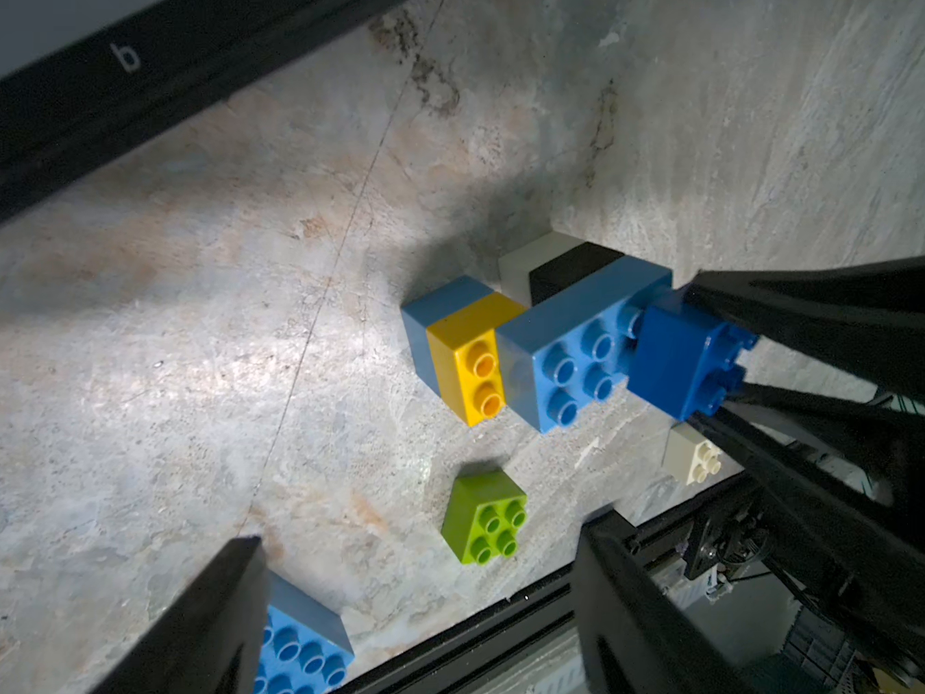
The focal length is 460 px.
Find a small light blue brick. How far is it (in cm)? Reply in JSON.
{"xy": [455, 295], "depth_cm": 17.7}
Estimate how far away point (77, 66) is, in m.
0.08
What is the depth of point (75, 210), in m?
0.12
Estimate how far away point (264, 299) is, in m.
0.15
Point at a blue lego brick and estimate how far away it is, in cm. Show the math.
Position in the image: (565, 344)
Edge pixels: (561, 291), (616, 383)
Size in pixels = √((616 - 561)² + (383 - 291)²) = 107 px
Physical size ≈ 3.6 cm
Distance = focal length · physical size / size in pixels = 460 · 3.6 / 107 = 15.5 cm
